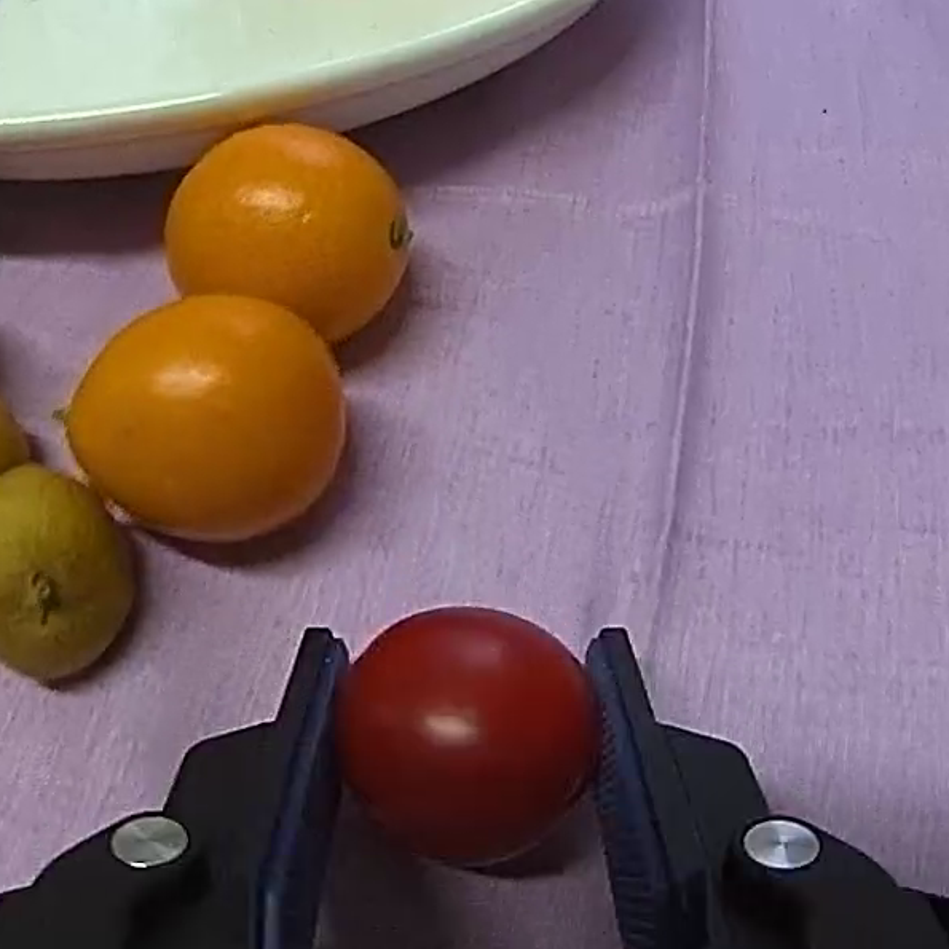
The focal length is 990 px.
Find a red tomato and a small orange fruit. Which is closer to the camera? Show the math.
Red tomato: at (466, 716), depth ≈ 9.9 cm
Small orange fruit: at (209, 421), depth ≈ 12.3 cm
Depths: 9.9 < 12.3
Closer to the camera: red tomato
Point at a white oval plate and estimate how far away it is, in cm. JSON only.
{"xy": [129, 32], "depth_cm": 21.8}
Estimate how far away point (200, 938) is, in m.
0.070
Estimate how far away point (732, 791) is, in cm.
8.7
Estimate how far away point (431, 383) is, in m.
0.159
